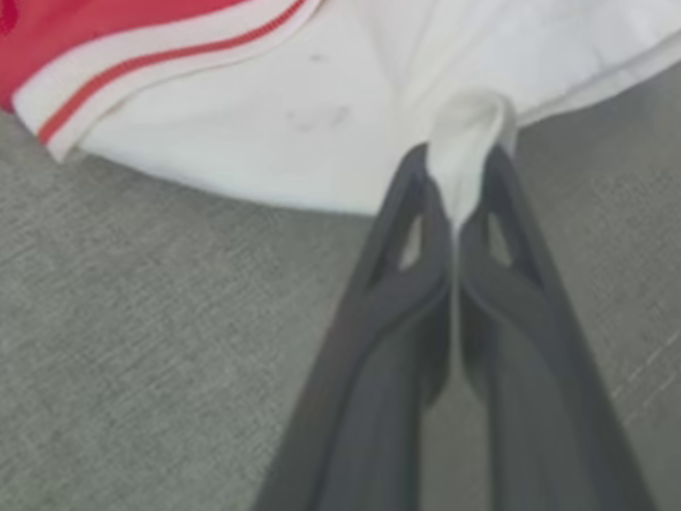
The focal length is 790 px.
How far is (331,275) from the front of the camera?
0.186 metres

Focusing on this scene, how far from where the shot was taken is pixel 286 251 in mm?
187

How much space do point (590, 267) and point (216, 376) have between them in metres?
0.087

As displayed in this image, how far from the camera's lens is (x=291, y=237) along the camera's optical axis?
0.188 m

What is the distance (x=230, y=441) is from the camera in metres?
0.179

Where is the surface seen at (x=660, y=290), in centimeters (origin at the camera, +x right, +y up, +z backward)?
(7.8, -0.9, -18.8)

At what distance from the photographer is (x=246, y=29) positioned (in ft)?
0.590

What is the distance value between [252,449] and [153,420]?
0.070 feet

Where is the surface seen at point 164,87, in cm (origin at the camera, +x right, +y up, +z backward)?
(-3.7, 3.6, -17.5)

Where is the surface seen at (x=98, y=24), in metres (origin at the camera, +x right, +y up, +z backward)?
(-0.058, 0.055, -0.195)

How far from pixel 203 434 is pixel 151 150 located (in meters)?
0.060

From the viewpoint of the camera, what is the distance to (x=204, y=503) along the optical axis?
17.6 cm

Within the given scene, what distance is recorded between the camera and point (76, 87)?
0.591 feet

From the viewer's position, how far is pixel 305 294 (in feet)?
0.606

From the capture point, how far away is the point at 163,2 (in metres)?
0.197
